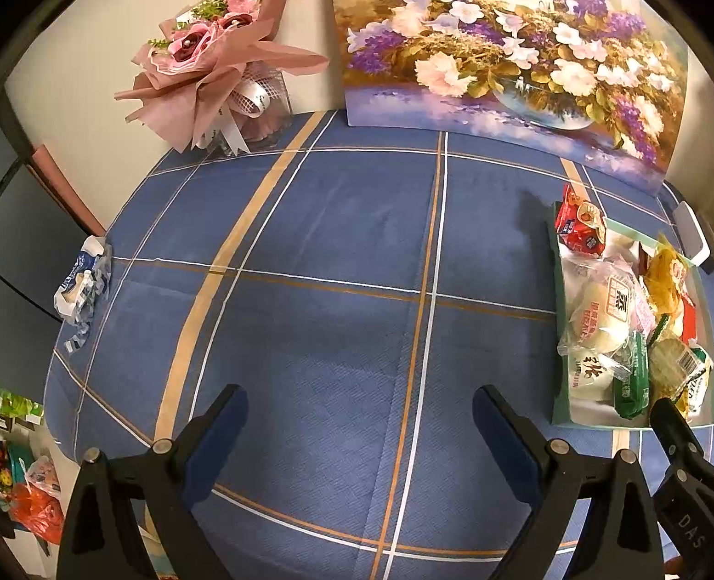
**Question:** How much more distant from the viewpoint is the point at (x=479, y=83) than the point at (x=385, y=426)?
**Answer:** The point at (x=479, y=83) is 10.5 centimetres farther back.

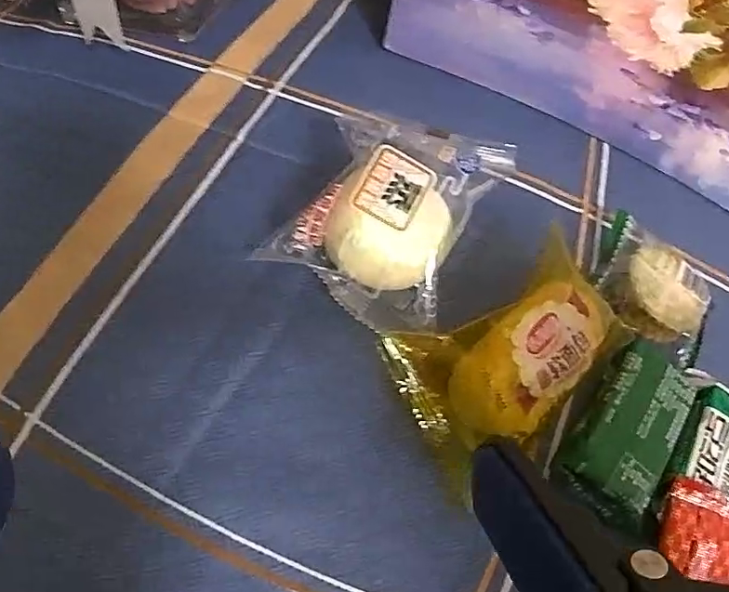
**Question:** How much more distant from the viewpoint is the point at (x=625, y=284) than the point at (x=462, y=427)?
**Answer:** The point at (x=625, y=284) is 5.1 centimetres farther back.

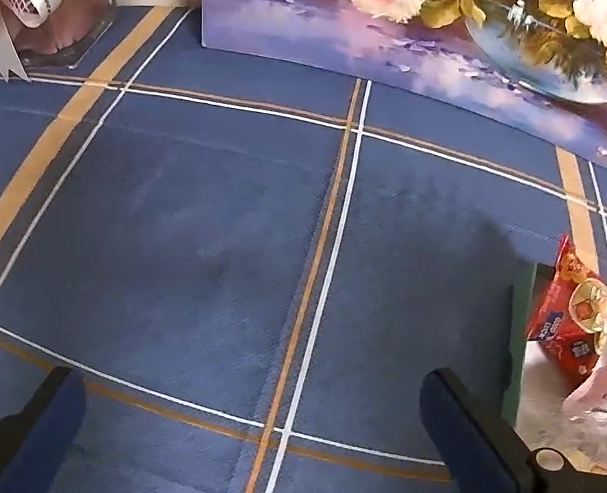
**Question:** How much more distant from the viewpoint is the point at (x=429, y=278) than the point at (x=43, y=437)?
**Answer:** The point at (x=429, y=278) is 18.6 centimetres farther back.

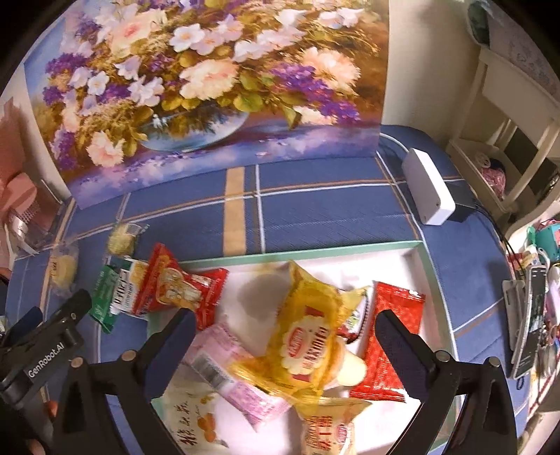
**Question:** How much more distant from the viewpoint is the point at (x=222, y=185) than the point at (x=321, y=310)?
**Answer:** The point at (x=222, y=185) is 15.5 centimetres farther back.

